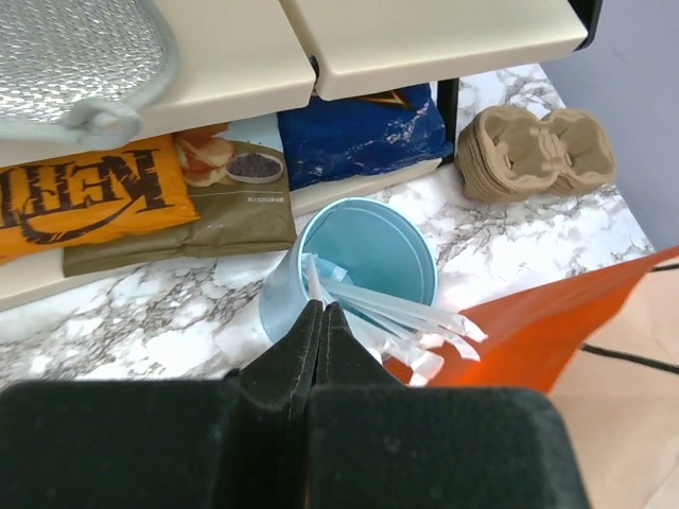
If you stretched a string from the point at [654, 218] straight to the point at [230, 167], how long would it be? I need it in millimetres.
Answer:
Approx. 661 mm.
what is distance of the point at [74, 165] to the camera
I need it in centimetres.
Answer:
Approx. 31.6 cm.
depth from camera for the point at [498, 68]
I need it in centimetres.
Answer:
Approx. 29.4 cm.
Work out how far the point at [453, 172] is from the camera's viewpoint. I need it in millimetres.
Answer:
Approx. 539 mm.
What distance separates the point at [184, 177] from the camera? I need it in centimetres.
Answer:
Approx. 36.4 cm.
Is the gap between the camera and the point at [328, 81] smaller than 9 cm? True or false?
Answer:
False.
